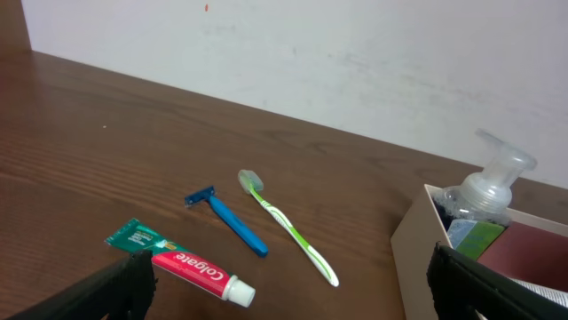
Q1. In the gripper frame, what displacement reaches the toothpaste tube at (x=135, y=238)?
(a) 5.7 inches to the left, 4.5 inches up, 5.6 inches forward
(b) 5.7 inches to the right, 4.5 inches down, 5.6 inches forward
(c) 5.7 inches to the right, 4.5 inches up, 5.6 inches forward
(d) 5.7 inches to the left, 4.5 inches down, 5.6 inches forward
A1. d

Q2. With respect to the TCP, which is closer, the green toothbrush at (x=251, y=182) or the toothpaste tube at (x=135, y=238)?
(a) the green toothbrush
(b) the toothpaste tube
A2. b

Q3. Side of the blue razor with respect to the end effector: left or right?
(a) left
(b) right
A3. a

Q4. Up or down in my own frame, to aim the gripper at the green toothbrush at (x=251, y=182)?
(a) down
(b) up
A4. a

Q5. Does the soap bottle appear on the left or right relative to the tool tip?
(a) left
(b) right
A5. b

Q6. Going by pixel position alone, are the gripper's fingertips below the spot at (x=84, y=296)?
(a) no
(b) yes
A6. a

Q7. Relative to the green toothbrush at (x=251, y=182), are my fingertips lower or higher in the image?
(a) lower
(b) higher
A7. a

